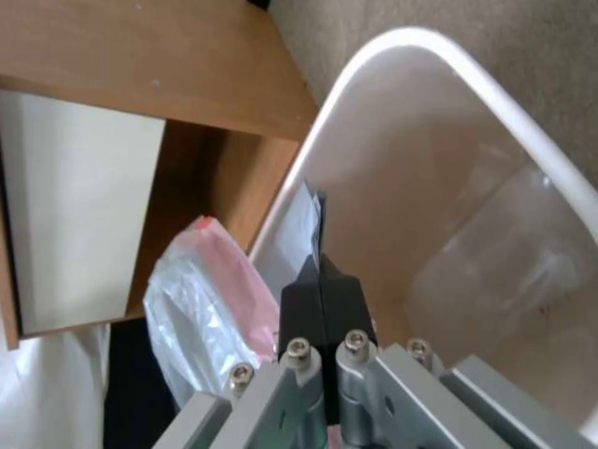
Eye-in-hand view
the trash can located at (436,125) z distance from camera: 7.7 in
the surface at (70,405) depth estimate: 20.5 in
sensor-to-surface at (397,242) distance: 12.1 in
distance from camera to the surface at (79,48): 12.5 in
